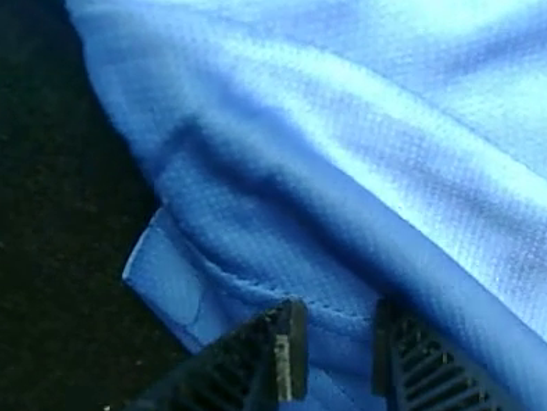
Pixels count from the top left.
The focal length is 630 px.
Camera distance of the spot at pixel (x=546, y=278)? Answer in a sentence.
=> The spot at pixel (x=546, y=278) sits 136 millimeters from the camera.
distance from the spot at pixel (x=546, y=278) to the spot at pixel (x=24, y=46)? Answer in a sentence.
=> The spot at pixel (x=546, y=278) and the spot at pixel (x=24, y=46) sit about 121 millimeters from each other.
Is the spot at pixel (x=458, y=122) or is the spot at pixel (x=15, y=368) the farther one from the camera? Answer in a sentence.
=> Comparing the spot at pixel (x=15, y=368) and the spot at pixel (x=458, y=122), the more distant object is the spot at pixel (x=15, y=368).
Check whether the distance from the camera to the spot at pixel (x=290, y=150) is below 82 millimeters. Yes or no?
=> no
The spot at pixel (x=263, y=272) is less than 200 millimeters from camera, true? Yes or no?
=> yes
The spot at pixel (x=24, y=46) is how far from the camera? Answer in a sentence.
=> The spot at pixel (x=24, y=46) lies at roughly 135 millimeters from the camera.
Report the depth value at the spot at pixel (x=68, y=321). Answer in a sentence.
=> Relative to the camera, the spot at pixel (x=68, y=321) sits at a depth of 150 millimeters.
